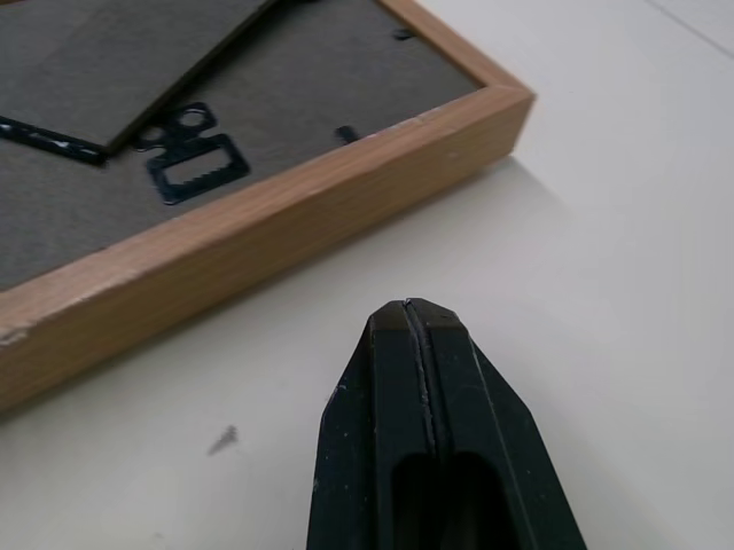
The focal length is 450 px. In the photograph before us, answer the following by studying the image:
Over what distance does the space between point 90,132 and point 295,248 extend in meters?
0.072

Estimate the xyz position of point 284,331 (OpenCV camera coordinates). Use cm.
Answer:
(-2.1, 1.6, 12.3)

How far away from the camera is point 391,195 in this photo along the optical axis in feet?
0.430

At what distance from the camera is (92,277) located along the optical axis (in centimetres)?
10.2

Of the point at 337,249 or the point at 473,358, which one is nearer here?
the point at 473,358

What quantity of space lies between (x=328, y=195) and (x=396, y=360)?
62mm

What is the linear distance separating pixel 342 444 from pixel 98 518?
7.4 cm

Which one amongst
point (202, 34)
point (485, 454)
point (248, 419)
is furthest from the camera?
point (202, 34)

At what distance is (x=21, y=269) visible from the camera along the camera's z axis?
10.6cm

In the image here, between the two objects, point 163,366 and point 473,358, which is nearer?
point 473,358

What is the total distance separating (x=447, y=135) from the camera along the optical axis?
0.419 feet

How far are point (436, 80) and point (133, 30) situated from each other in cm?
10.7

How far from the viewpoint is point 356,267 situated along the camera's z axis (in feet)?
0.442

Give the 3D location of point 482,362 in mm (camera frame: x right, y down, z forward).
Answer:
(19, 14, 72)

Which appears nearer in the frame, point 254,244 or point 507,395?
point 507,395

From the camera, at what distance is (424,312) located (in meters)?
0.080

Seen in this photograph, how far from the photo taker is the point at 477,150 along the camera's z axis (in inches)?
5.53

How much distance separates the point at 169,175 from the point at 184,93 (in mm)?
36

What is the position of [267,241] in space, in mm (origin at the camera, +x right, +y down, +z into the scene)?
(-24, -8, 118)

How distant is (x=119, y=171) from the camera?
0.421ft

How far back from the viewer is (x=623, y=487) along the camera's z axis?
102mm

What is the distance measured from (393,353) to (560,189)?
0.116 metres

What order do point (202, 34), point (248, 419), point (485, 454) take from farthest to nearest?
1. point (202, 34)
2. point (248, 419)
3. point (485, 454)
